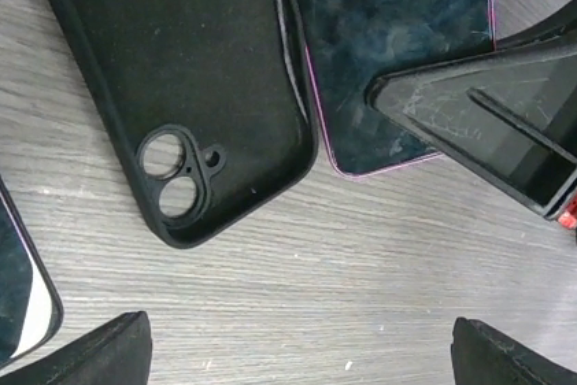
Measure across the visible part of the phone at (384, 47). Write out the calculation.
Actual size ≈ 7.1 cm
Opposite edges: (307, 52), (492, 41)
Size in pixels = sqrt((492 - 307)^2 + (52 - 41)^2) = 185 px
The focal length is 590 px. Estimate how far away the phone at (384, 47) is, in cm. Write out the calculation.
Distance from the camera = focal length * actual size / size in pixels = 590 * 7.1 / 185 = 22.6 cm
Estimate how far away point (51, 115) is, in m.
0.176
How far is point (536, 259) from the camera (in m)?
0.460
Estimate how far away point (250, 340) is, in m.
0.276
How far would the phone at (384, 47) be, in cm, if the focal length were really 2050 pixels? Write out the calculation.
Distance from the camera = focal length * actual size / size in pixels = 2050 * 7.1 / 185 = 78.7 cm
